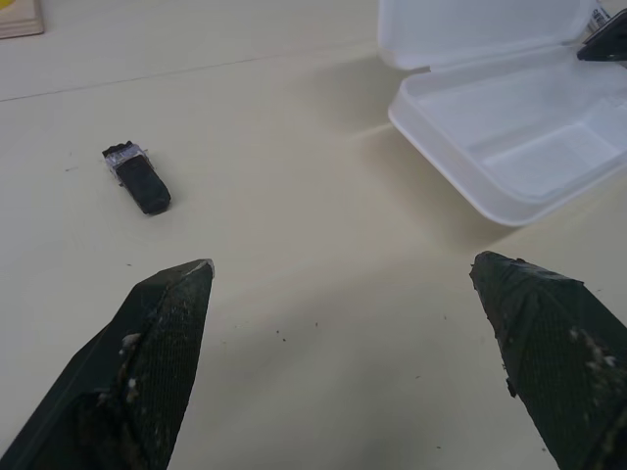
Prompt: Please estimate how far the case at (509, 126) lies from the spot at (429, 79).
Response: 5.9 cm

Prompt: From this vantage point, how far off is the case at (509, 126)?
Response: 23.1 cm

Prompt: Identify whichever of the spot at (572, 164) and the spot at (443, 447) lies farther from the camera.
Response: the spot at (572, 164)

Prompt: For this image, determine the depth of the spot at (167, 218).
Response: 19.1 cm

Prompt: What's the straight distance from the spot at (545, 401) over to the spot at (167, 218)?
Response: 17.0 cm

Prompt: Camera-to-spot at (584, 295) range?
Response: 7.1 cm

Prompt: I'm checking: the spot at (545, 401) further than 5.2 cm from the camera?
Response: yes

